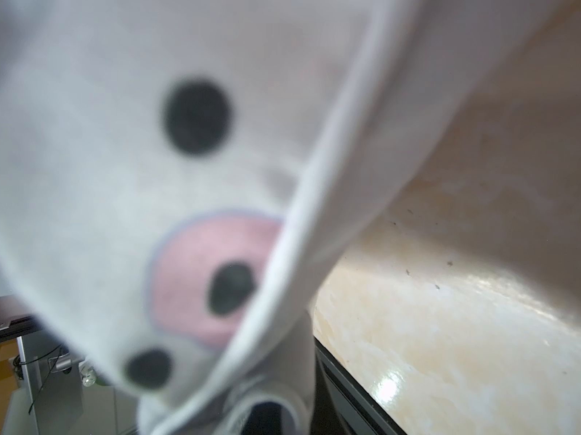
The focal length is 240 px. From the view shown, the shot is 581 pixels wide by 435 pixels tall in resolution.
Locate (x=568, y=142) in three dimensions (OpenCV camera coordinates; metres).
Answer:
(0.103, -0.026, 0.087)

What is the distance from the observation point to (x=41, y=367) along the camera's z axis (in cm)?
72.6

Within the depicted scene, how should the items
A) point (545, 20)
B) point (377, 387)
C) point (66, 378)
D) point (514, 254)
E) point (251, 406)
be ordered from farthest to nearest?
point (66, 378), point (377, 387), point (514, 254), point (545, 20), point (251, 406)

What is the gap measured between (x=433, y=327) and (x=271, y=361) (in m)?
0.110

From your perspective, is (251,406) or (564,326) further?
(564,326)

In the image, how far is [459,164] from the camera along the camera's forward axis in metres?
0.117

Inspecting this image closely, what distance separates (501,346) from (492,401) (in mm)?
29

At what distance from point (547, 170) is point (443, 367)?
108 millimetres

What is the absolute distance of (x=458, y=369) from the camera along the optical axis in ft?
0.431

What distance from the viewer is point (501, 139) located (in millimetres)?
102

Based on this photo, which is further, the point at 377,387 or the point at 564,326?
the point at 377,387

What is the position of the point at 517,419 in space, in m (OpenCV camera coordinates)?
(0.106, 0.088, 0.112)

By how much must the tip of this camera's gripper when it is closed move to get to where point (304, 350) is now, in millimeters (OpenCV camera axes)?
(1, -10, -19)

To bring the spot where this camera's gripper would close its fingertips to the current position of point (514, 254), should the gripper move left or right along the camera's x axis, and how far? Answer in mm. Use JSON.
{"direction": "right", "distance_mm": 95}

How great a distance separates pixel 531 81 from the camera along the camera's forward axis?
3.62 inches

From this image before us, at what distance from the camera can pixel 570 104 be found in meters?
0.085

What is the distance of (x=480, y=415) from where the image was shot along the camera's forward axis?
12.5 cm

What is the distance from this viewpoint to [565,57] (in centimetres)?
8.4

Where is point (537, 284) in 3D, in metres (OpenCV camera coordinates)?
(0.103, 0.026, 0.100)

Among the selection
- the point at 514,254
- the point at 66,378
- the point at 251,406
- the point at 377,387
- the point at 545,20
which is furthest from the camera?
the point at 66,378

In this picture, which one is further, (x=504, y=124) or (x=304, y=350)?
(x=504, y=124)

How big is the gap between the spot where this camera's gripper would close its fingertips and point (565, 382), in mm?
109

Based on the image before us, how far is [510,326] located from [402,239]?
2.38 inches

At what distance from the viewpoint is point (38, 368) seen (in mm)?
719

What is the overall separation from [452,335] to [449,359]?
0.014 m

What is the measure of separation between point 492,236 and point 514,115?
1.94 inches

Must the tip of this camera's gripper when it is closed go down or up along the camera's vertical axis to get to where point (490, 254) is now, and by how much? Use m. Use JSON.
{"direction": "up", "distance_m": 0.033}
